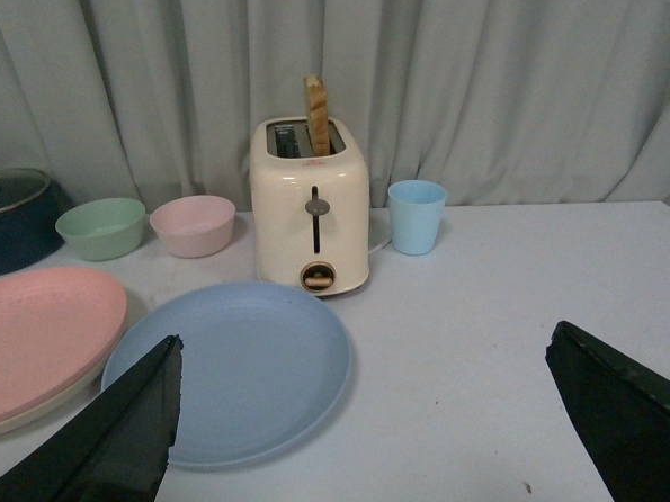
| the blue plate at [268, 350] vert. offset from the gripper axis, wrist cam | Down 259 millimeters. |
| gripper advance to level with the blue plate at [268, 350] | 261 millimeters. |
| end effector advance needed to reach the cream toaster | 332 millimeters. |
